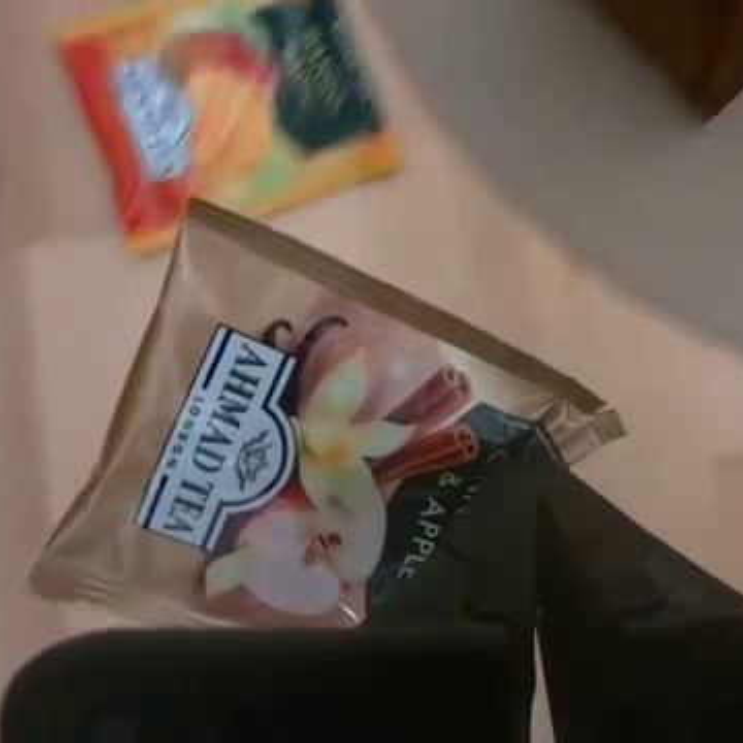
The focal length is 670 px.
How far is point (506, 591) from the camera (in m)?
0.064
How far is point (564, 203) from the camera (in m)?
0.190
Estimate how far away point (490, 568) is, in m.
0.069
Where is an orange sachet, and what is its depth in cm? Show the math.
Position in the image: (223, 104)
Edges: (98, 144), (355, 55)
Apparent span = √((355 - 98)² + (144 - 55)²) = 272 px
Actual span ≈ 7.2 cm
Depth = focal length × actual span / apparent span = 670 × 7.2 / 272 = 17.7 cm
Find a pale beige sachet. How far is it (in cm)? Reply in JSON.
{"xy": [316, 465], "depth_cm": 11.0}
